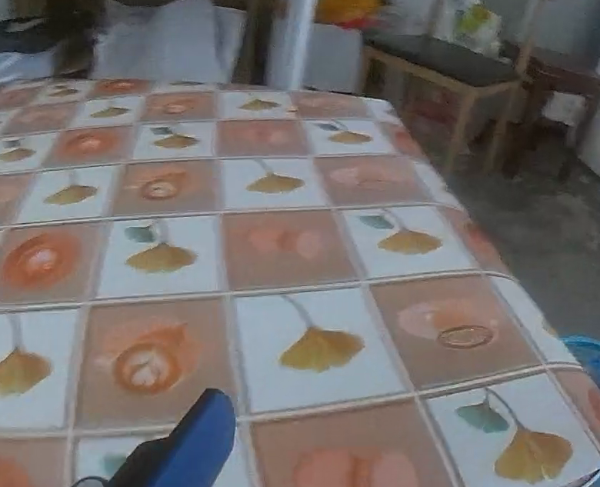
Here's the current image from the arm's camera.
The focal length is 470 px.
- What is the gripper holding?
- Nothing that can be seen
- What's the depth to the spot seen at x=176, y=266?
- Somewhere near 330 millimeters.
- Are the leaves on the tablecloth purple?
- No, they're mostly golden yellow
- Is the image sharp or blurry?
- Blurry
